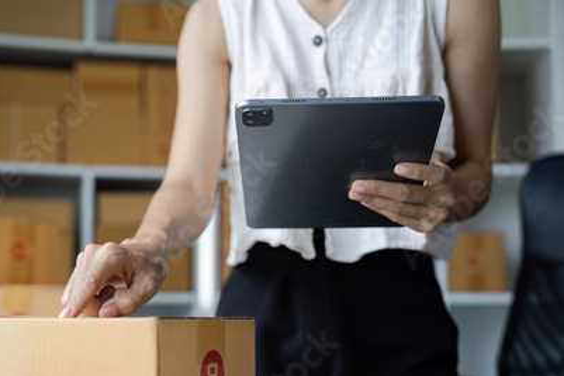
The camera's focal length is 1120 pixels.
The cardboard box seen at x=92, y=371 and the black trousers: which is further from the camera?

The black trousers, by depth.

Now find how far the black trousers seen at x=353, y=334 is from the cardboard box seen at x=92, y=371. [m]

The distance is about 0.50m.

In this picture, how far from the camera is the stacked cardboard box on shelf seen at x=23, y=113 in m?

Maybe 2.90m.

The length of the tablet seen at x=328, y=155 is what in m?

0.25m or so.

